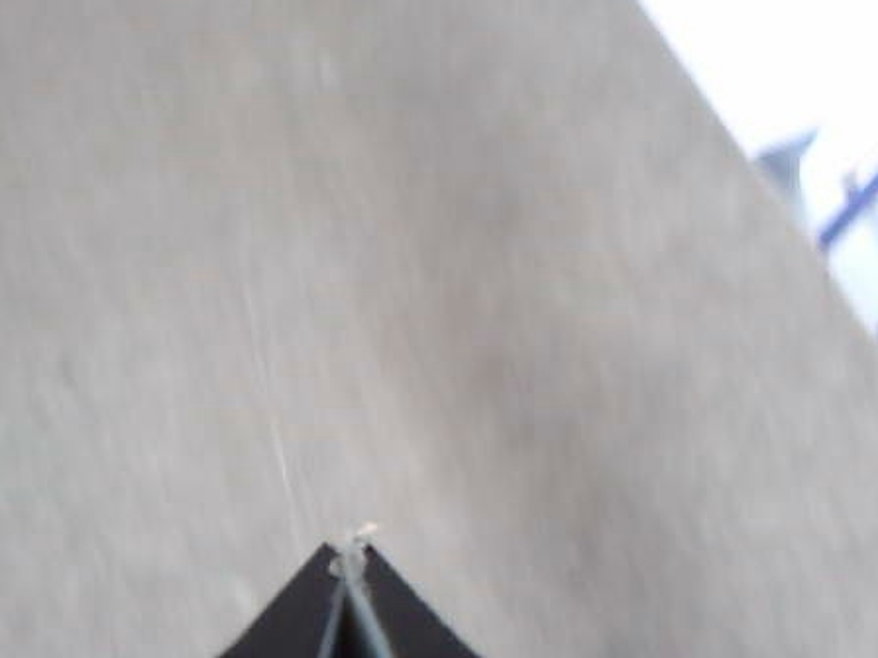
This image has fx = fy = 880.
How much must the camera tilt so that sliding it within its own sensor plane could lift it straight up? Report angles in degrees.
Approximately 64 degrees

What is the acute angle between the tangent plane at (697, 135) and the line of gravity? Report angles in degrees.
Approximately 90 degrees

